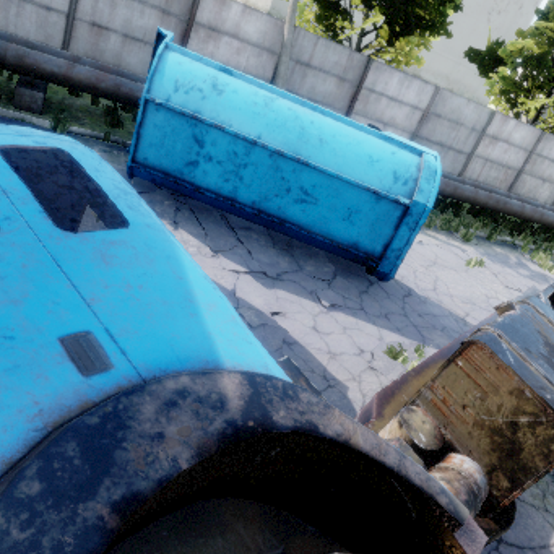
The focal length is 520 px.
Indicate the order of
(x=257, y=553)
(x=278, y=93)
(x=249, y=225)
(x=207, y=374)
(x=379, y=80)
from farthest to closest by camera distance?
1. (x=379, y=80)
2. (x=249, y=225)
3. (x=278, y=93)
4. (x=257, y=553)
5. (x=207, y=374)

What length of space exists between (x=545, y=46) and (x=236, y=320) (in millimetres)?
23546

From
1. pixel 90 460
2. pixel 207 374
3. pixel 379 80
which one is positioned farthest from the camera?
pixel 379 80

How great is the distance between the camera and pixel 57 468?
1417 millimetres

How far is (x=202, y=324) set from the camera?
2163 millimetres

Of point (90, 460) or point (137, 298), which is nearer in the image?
point (90, 460)

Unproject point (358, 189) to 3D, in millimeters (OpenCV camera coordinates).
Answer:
(1538, -1642, 9519)

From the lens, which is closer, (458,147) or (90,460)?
(90,460)

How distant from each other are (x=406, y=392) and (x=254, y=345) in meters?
1.94

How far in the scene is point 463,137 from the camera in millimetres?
19338

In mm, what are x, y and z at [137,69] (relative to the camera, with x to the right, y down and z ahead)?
(-3917, -5943, 14980)

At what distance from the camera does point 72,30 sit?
552 inches

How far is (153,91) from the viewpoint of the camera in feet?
30.4

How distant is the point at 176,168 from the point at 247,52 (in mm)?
7418

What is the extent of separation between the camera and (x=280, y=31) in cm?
1544

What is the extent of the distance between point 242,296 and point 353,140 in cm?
369

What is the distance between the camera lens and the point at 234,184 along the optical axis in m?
9.87

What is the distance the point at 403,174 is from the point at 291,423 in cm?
837

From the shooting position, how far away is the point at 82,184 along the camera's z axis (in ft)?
9.80

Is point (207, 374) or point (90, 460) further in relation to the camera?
point (207, 374)

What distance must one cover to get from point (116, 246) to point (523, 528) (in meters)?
6.31

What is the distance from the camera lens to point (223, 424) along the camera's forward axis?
5.78 feet

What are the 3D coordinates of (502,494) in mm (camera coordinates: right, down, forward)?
(1357, 1296, 3047)
